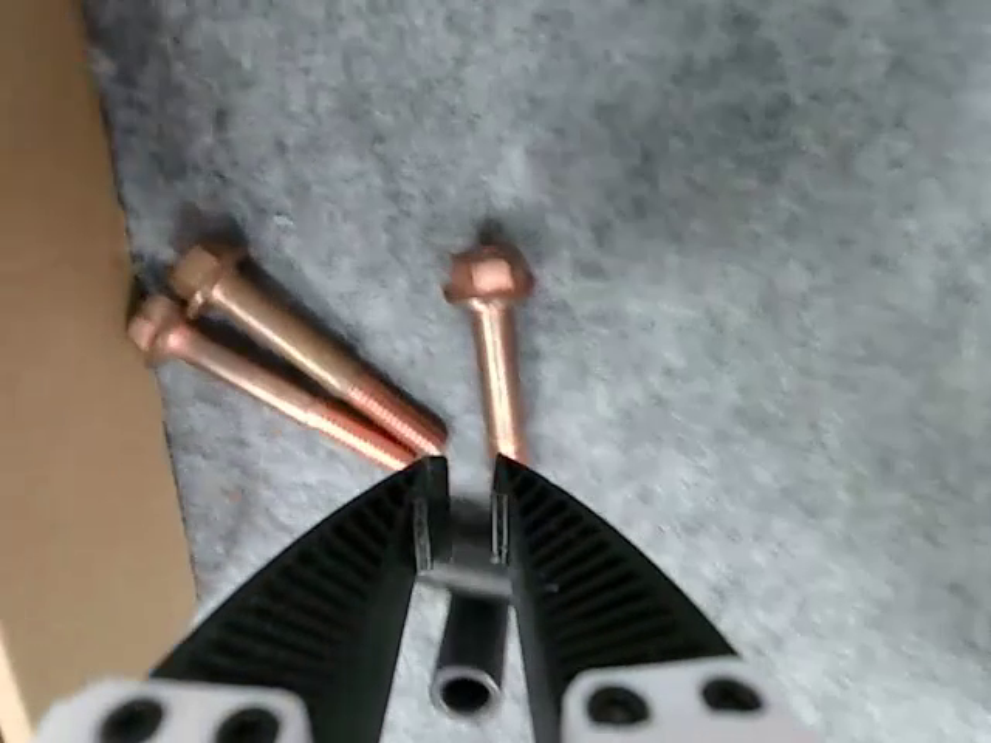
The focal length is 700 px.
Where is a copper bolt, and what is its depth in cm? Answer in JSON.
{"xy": [490, 274], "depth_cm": 14.8}
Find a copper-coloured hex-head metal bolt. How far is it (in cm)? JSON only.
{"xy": [160, 332], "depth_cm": 16.5}
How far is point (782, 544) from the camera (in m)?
0.171
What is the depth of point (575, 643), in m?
0.087
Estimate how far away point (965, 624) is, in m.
0.171
